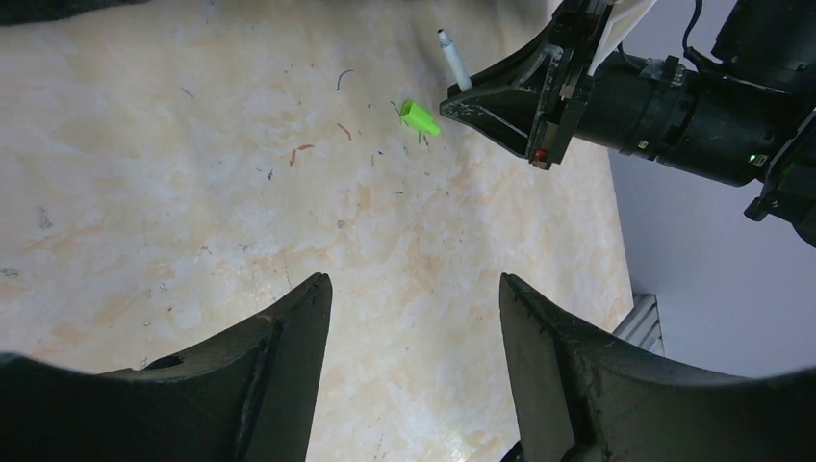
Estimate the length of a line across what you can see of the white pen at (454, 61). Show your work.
Actual size: about 4.6 cm
Edge pixels: (440, 29), (467, 88)
Size in the image = sqrt((467 - 440)^2 + (88 - 29)^2) = 65 px
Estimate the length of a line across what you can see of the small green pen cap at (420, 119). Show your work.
Actual size: about 3.6 cm
Edge pixels: (402, 106), (438, 132)
Size in the image = sqrt((438 - 402)^2 + (132 - 106)^2) = 44 px
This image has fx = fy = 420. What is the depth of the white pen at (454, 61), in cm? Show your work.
Distance = focal length * actual size / size in the image = 420 * 4.6 / 65 = 29.7 cm
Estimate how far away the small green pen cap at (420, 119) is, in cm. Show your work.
Distance = focal length * actual size / size in the image = 420 * 3.6 / 44 = 34.4 cm
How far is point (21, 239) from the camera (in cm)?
17.9
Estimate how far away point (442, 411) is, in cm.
34.5
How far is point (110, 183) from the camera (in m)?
0.200
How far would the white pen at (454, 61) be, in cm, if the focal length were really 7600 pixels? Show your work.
Distance = focal length * actual size / size in the image = 7600 * 4.6 / 65 = 537.8 cm
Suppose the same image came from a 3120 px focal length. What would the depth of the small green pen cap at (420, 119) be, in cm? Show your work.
Distance = focal length * actual size / size in the image = 3120 * 3.6 / 44 = 255.3 cm
